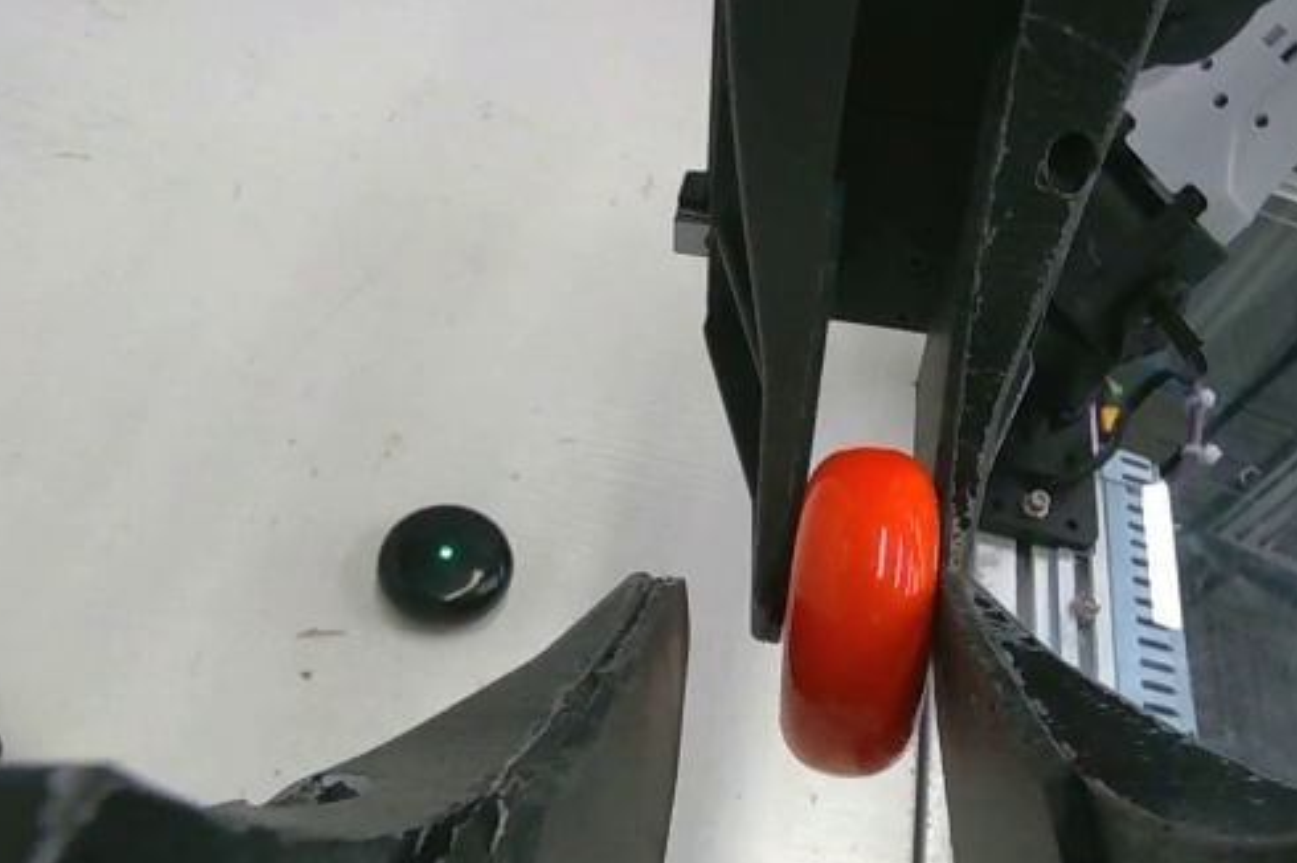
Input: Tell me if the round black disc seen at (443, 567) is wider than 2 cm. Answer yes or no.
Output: yes
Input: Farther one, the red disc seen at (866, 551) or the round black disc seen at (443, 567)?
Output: Of the two, the red disc seen at (866, 551) and the round black disc seen at (443, 567), the farther is the round black disc.
